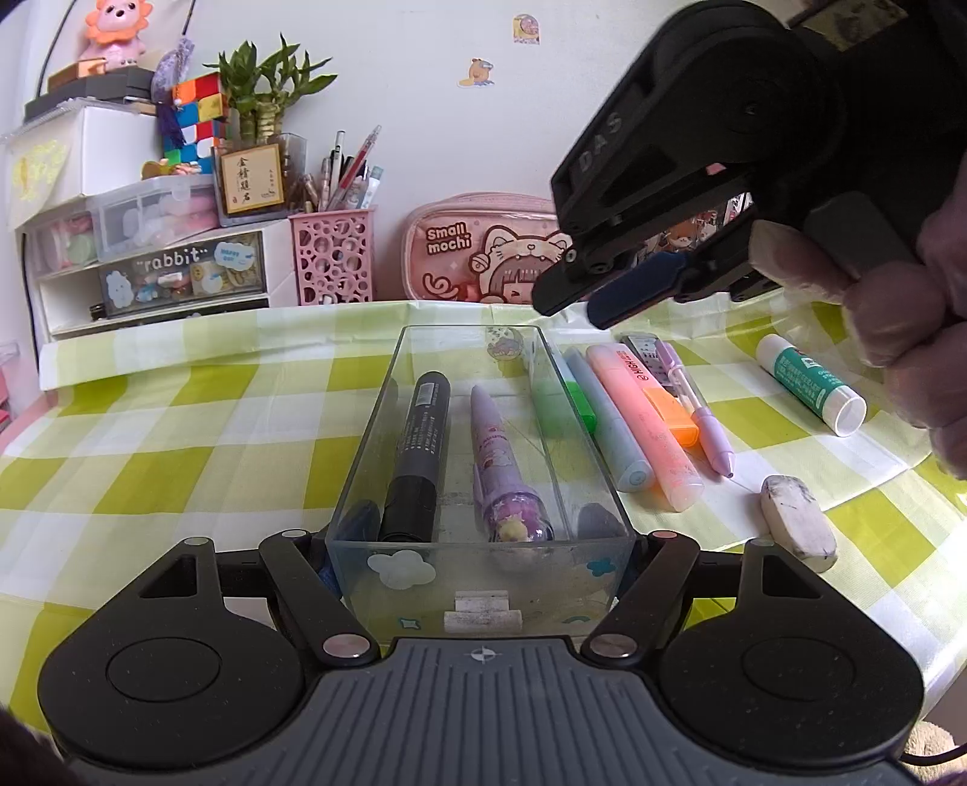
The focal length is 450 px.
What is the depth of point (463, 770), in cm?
3.7
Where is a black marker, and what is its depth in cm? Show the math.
Position in the image: (420, 453)
Opposite edges: (396, 454), (440, 460)
Size in the image = √((440 − 396)² + (460 − 454)²) = 44 px
True size ≈ 1.7 cm
Distance = focal length × true size ÷ size in the image = 450 × 1.7 ÷ 44 = 17.4 cm
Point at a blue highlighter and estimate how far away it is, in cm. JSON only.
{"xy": [610, 423], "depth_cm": 20.9}
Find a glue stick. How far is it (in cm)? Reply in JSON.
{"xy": [810, 384], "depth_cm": 24.3}
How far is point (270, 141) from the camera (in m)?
0.307
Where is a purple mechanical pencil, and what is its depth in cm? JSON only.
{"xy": [701, 417], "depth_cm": 21.5}
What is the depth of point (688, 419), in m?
0.213
